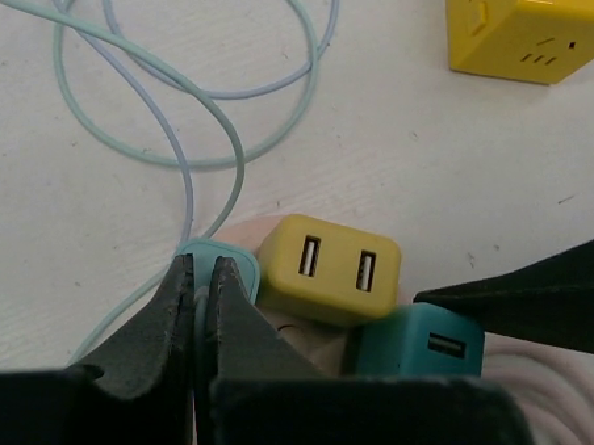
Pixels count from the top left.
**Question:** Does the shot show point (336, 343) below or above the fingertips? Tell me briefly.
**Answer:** Point (336, 343) appears below the fingertips in the shot.

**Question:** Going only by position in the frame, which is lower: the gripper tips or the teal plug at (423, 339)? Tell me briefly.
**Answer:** The teal plug at (423, 339) is lower in the frame.

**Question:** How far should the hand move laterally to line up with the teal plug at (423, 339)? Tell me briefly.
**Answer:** Measured left/right from the fingertips, the teal plug at (423, 339) sits 6.3cm right.

